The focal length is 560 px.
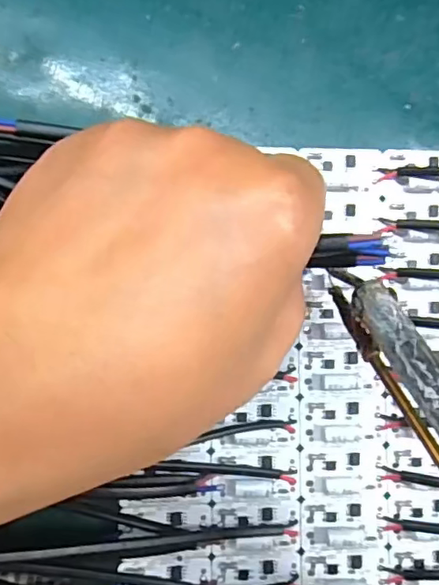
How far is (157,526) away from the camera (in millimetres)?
216

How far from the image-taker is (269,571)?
22.0cm

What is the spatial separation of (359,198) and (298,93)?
0.164ft

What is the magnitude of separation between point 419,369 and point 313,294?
65mm

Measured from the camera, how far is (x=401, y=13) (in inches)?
9.00

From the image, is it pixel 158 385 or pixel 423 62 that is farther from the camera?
pixel 423 62

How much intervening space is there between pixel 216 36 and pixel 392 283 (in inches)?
4.84

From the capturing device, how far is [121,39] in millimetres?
218

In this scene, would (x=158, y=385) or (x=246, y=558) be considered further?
(x=246, y=558)

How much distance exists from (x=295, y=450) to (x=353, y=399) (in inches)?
1.19

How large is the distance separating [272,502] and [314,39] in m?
0.187

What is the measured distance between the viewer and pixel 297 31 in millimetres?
225

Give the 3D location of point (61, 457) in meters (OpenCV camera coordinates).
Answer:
(-0.033, 0.034, 0.120)

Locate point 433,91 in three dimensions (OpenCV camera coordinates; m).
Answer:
(0.090, -0.085, 0.229)

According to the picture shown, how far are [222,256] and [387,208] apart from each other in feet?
0.403

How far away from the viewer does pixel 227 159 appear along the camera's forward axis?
5.10 inches

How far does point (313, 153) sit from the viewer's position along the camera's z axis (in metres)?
0.220

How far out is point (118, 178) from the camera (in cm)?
13.2

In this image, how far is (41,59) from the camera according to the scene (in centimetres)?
21.6

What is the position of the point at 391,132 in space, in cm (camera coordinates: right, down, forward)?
(7.1, -6.7, 22.7)

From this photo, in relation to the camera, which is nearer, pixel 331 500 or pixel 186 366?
pixel 186 366
